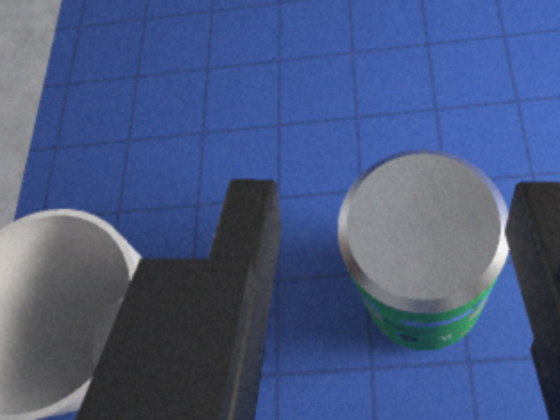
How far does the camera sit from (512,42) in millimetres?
361

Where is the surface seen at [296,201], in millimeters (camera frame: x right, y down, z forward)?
(11, -6, 358)

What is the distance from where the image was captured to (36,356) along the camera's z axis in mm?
311

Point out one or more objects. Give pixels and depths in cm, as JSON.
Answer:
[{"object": "can", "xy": [423, 245], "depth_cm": 20.6}, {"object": "cup", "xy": [33, 315], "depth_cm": 31.3}]

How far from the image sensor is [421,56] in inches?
14.70

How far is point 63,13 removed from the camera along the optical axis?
46.2 cm

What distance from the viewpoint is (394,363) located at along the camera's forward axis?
31.0 centimetres

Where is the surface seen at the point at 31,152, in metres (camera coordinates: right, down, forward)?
(-0.171, -0.042, 0.419)

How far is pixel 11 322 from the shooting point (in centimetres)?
30.1

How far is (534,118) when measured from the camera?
33.8 centimetres

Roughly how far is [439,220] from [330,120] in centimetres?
17.9

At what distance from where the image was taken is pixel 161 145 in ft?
1.30
